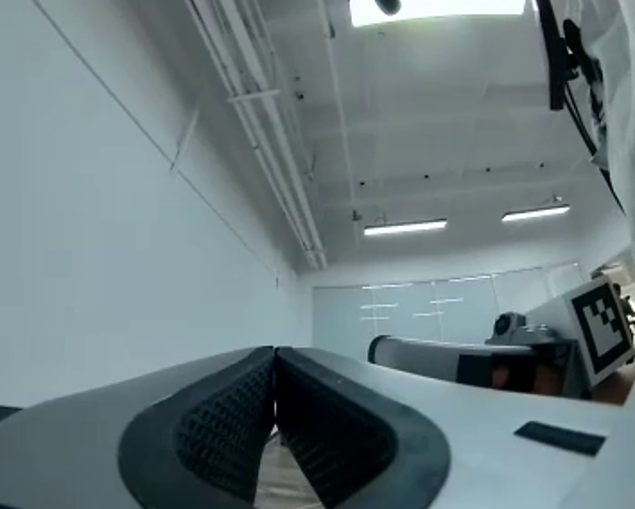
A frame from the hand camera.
Prompt: Quick one: depth of the spot at pixel 214,260? No need to be exact. Answer in a sentence.
Response: The camera is 2.0 m from the spot at pixel 214,260.

Prompt: How far is the spot at pixel 280,456 from me, looking through this camera? No need to be exact. Tell me briefly.
Response: 2.6 m, roughly.

Prompt: Where along the depth axis is the spot at pixel 345,280, counting from the camera? No need to be exact. Answer in a sentence.
Response: The camera is 5.0 m from the spot at pixel 345,280.

Prompt: depth of the spot at pixel 503,250 relative to the spot at pixel 499,138, how much more
No need to be exact. Answer in a sentence.
Response: My estimate is 1.3 m.

Prompt: Could you estimate how far the spot at pixel 478,276 is from the camera? No need to be exact. Tell me briefly.
Response: Close to 4.7 m.

